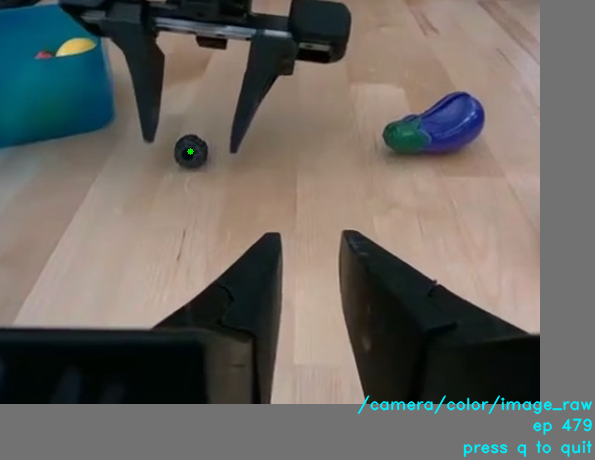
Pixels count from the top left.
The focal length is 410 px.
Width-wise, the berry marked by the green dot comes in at 2.3 cm.
